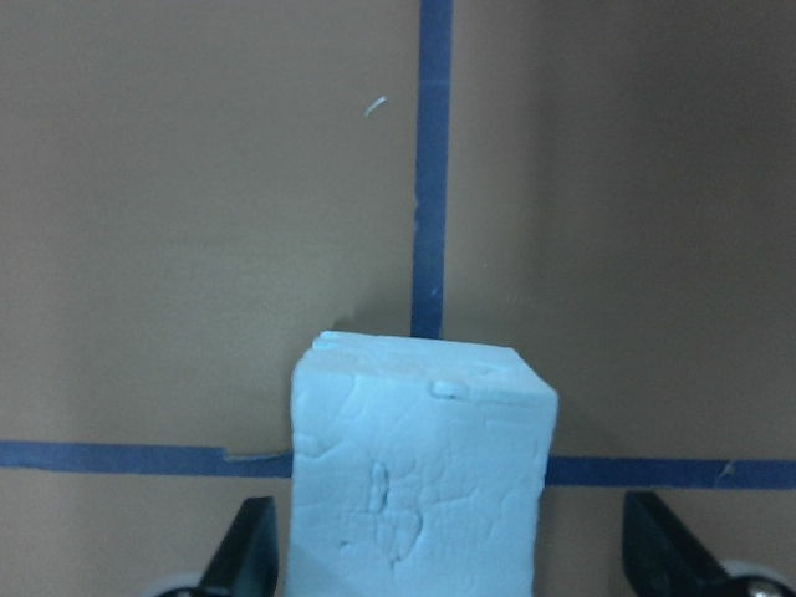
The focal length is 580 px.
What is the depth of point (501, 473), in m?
0.127
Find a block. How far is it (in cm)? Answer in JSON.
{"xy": [421, 435], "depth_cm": 12.7}
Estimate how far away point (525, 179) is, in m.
0.179
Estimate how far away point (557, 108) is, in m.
0.177
